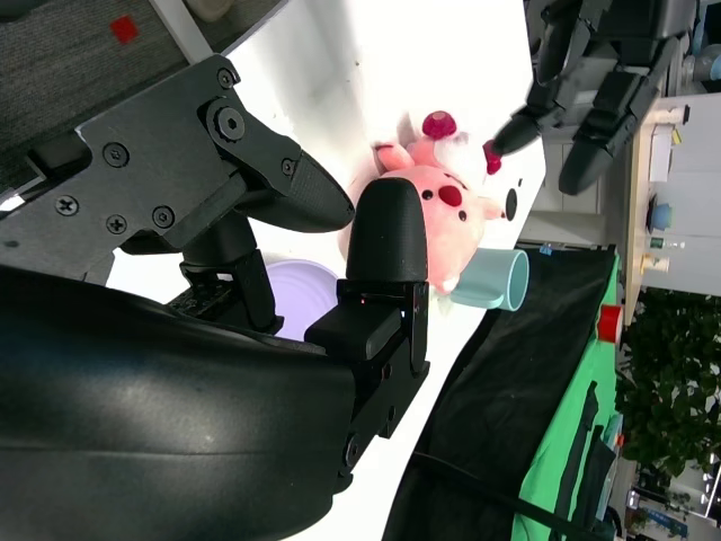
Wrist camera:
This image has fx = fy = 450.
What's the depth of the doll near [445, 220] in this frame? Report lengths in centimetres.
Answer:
roughly 41.4 centimeters
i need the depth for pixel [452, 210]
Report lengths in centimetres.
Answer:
roughly 41.6 centimeters
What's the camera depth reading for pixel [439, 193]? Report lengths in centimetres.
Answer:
roughly 41.7 centimeters
